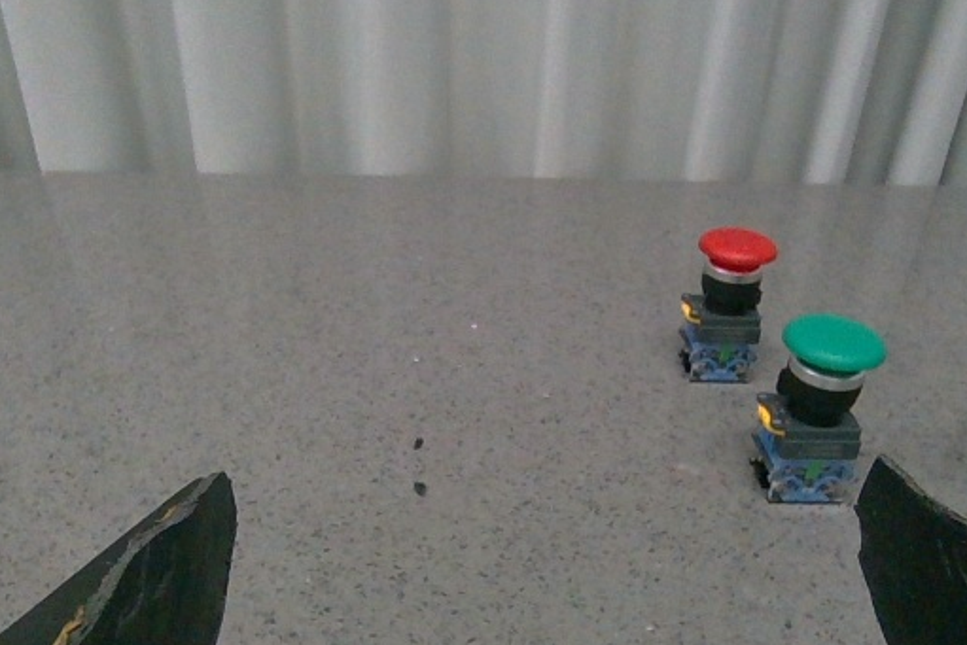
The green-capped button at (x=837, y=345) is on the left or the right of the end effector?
right
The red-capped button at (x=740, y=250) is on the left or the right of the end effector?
right
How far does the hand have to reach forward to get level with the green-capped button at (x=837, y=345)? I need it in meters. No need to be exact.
0.17 m
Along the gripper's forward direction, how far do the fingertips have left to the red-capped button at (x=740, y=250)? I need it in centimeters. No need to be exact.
26 cm
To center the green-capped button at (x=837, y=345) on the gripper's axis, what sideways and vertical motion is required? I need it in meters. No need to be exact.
0.14 m to the right, 0.08 m down
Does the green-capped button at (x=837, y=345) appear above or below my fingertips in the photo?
above
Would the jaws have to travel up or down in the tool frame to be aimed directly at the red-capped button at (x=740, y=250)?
down
